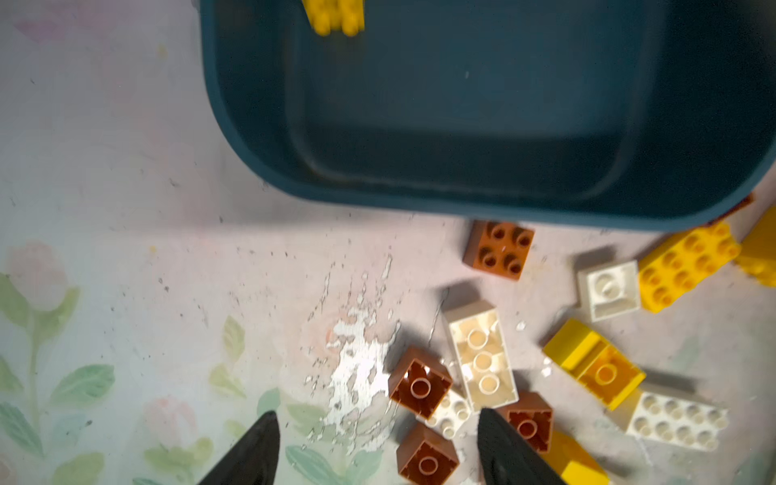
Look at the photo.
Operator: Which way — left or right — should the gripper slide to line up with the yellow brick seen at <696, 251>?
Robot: Right
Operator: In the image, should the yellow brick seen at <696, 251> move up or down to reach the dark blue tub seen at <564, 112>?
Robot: Up
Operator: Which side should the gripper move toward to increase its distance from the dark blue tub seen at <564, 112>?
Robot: Left
